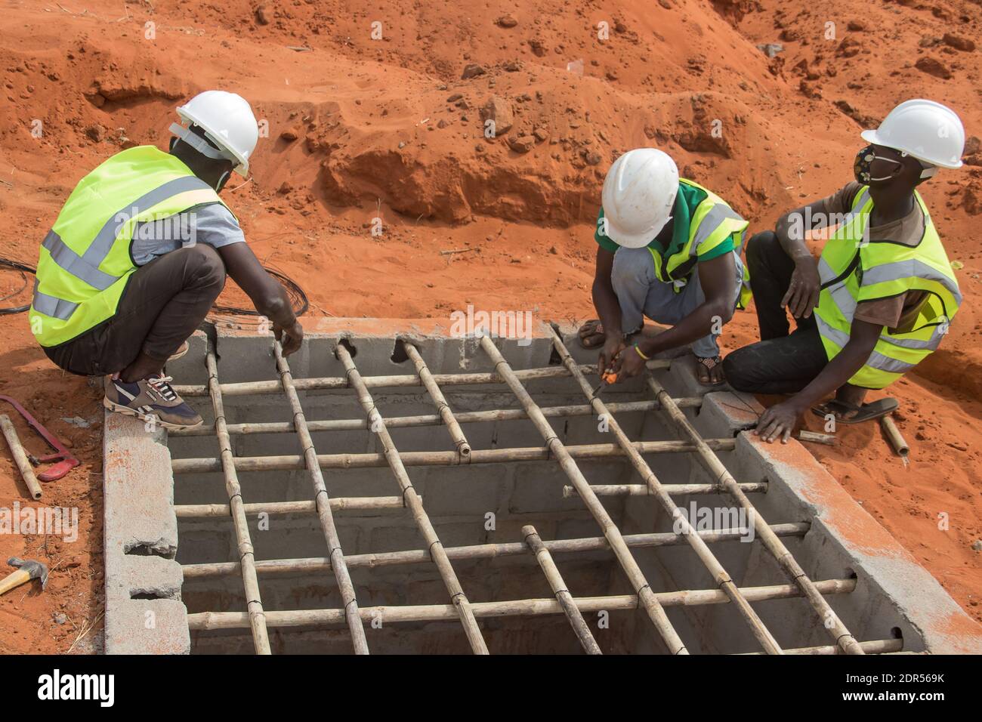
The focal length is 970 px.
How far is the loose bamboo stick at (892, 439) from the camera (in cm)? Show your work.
Opposite edges: (883, 416), (907, 458)
Actual span ~ 22.4 cm
Apparent span = sqrt((907 - 883)**2 + (458 - 416)**2) = 48 px
Distance = focal length * actual span / apparent span = 970 * 22.4 / 48 = 452.7 cm
